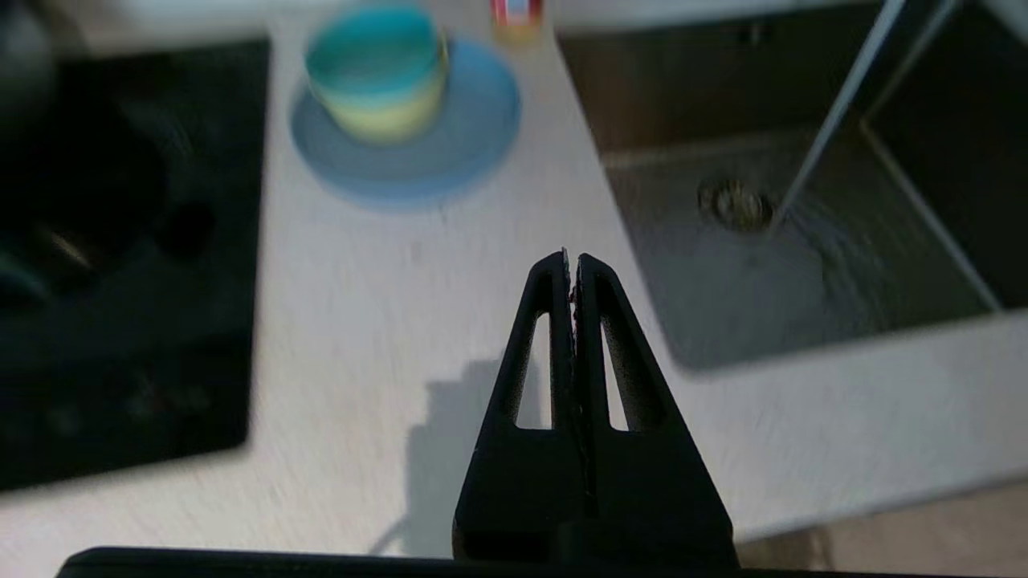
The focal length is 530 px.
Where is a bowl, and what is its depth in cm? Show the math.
Position in the image: (376, 54)
Opposite edges: (308, 75), (447, 75)
Size in the image = 447 − 308 = 139 px
True size ≈ 11.1 cm
Depth = focal length × true size ÷ size in the image = 530 × 11.1 ÷ 139 = 42.3 cm
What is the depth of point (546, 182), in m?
0.447
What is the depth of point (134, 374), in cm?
35.4
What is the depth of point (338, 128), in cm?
45.5
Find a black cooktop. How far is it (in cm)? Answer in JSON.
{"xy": [130, 173], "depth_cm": 43.6}
